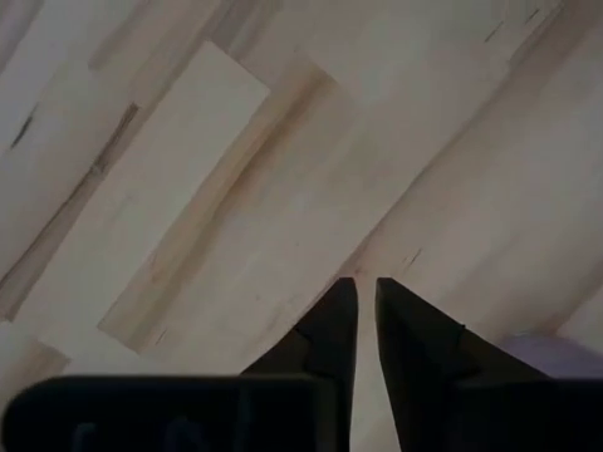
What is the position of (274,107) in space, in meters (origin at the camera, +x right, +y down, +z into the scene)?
(-0.014, -0.064, 0.221)

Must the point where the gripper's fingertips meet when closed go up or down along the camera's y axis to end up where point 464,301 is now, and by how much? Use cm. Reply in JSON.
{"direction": "down", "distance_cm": 2.7}

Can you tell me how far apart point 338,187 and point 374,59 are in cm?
7.1

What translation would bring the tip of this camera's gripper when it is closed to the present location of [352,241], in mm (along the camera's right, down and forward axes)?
(12, -11, 131)

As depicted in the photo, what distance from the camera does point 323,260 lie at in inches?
9.53

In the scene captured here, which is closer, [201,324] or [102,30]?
[102,30]

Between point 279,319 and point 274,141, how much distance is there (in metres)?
0.107

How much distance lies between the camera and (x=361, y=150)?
0.226m

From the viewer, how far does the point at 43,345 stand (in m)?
0.259

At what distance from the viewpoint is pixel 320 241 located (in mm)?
239

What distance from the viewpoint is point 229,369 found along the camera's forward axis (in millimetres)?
261

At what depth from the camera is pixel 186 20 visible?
212 millimetres

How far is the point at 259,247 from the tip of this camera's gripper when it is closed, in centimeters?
14.0

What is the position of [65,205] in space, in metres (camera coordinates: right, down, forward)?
(-0.131, -0.012, 0.237)

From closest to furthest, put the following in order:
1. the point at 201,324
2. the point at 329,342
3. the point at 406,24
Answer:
the point at 329,342 → the point at 406,24 → the point at 201,324

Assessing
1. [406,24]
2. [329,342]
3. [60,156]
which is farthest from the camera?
[60,156]

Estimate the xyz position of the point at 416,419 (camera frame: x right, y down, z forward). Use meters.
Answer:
(0.021, 0.035, 0.071)

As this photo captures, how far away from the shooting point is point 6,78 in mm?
222

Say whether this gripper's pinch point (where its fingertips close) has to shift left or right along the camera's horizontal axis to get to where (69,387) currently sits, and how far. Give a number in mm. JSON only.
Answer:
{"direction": "left", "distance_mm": 38}

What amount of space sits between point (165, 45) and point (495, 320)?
250 mm

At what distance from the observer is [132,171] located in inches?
9.12

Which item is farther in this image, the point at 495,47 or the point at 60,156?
the point at 60,156

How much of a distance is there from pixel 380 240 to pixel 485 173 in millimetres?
72

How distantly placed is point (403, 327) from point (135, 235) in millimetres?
201

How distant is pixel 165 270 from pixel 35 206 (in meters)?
0.078

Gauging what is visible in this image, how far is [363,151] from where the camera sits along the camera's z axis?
0.226m

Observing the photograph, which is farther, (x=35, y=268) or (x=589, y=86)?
(x=35, y=268)
